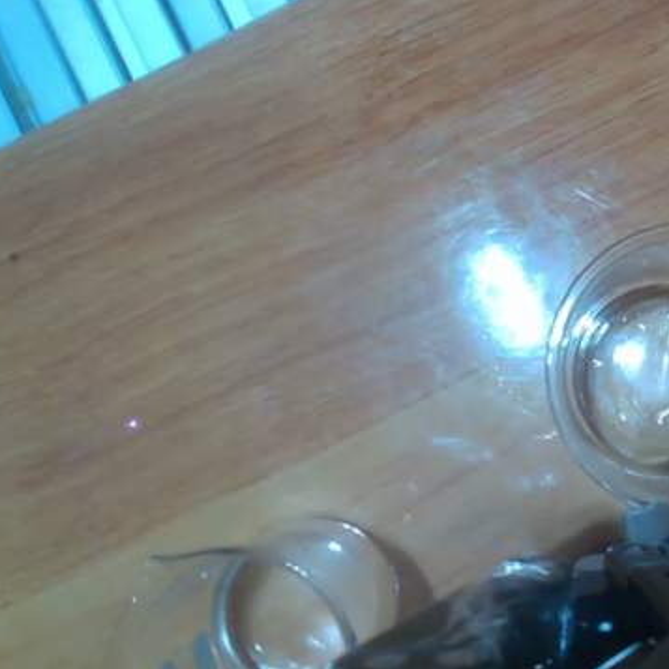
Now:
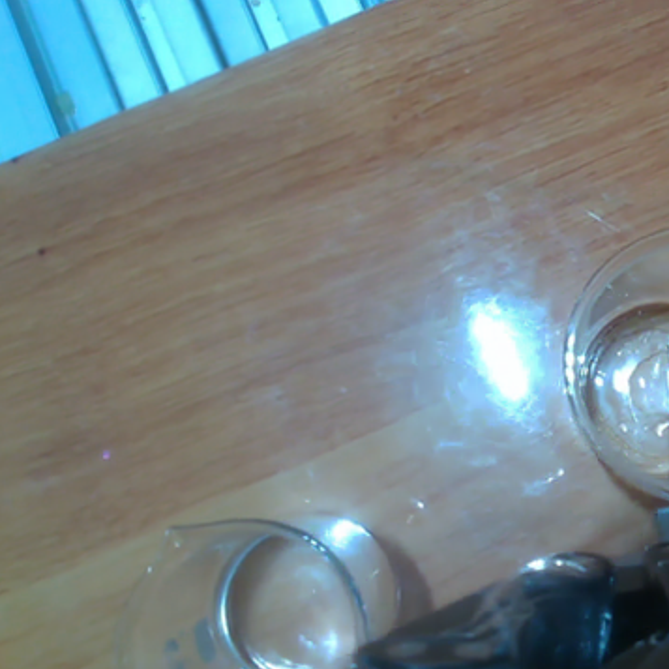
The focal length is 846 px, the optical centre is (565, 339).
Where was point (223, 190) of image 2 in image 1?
[195, 184]
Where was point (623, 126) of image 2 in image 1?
[610, 95]
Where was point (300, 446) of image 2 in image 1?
[291, 448]
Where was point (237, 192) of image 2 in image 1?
[208, 185]
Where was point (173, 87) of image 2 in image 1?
[136, 75]
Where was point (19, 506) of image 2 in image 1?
[14, 519]
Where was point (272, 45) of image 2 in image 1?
[237, 25]
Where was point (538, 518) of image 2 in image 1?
[538, 511]
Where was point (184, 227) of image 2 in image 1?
[157, 225]
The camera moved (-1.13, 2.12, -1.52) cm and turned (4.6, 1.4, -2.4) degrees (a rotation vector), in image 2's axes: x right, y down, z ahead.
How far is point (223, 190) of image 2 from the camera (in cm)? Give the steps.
Match in image 1: (195, 184)
Lens distortion: small
With the camera's turn undone = (195, 184) rotated by (-4.6, -1.4, 2.4) degrees = (180, 236)
Shift in y = 236 - 190 = 46 px
Pixels from centre = 236 - 339 = -103 px
Depth = (focal length * move down - pixels from centre * move ahead) / shift = (846 * 2.12 - (-103) * (-1.52)) / 46 = (1793.52 - 156.56) / 46 = 1636.96 / 46 = 35.6 cm
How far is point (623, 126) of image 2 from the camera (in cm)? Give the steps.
Match in image 1: (610, 95)
Lens distortion: small
With the camera's turn undone = (610, 95) rotated by (-4.6, -1.4, 2.4) degrees = (597, 169)
Shift in y = 169 - 126 = 43 px
Pixels from centre = 169 - 339 = -170 px
Depth = (focal length * move down - pixels from centre * move ahead) / shift = (846 * 2.12 - (-170) * (-1.52)) / 43 = (1793.52 - 258.4) / 43 = 1535.12 / 43 = 35.7 cm
